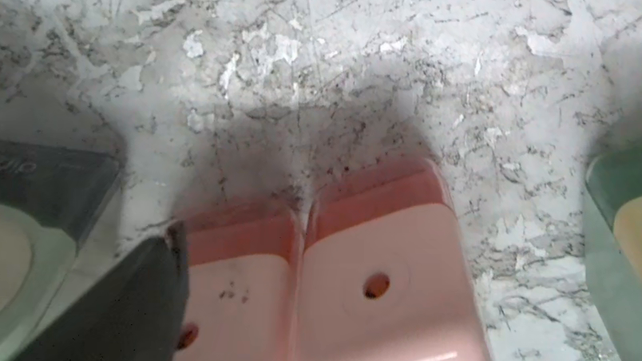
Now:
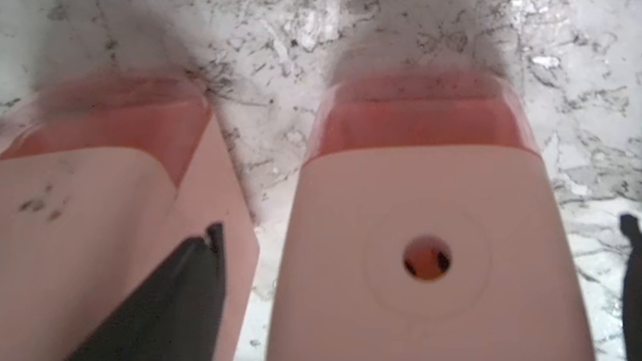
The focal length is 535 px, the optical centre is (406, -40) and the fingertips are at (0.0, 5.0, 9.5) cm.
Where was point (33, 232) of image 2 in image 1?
[234, 311]
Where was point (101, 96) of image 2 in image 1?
[217, 217]
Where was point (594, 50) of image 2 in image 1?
[541, 156]
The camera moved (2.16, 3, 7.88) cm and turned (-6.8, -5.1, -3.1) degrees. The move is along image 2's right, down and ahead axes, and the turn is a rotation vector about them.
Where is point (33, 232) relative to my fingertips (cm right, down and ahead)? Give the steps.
Same point in image 1: (234, 311)
Lens distortion: small
With the camera's turn undone = (234, 311) rotated by (6.8, 5.1, 3.1) degrees = (279, 212)
Disparity in x = 279 - 33 = 246 px
Pixels from centre = 279 - 406 = -127 px
Depth = (focal length * move right - pixels from centre * move ahead) / disparity = (535 * 2.16 - (-127) * 7.88) / 246 = (1155.6 - (-1000.76)) / 246 = 2156.36 / 246 = 8.8 cm
Right of the camera: about -6.2 cm
Down from the camera: about 4.2 cm
From the fingertips = (right, down, depth) - fingertips = (-6.2, 4.2, 8.8) - (0.0, 5.0, 9.5) = (-6.2, -0.8, -0.7) cm
Between the fingers? no
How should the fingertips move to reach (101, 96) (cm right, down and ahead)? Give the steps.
Same point in image 1: (217, 217)
Lens distortion: small
With the camera's turn undone = (217, 217) rotated by (6.8, 5.1, 3.1) degrees = (266, 129)
Disparity in x = 266 - 101 = 165 px
Pixels from centre = 266 - 406 = -140 px
Depth = (focal length * move right - pixels from centre * move ahead) / disparity = (535 * 2.16 - (-140) * 7.88) / 165 = (1155.6 - (-1103.2)) / 165 = 2258.8 / 165 = 13.7 cm
Right of the camera: about -7.8 cm
Down from the camera: about 3.3 cm
From the fingertips = (right, down, depth) - fingertips = (-7.8, 3.3, 13.7) - (0.0, 5.0, 9.5) = (-7.8, -1.7, 4.2) cm
Between the fingers? no
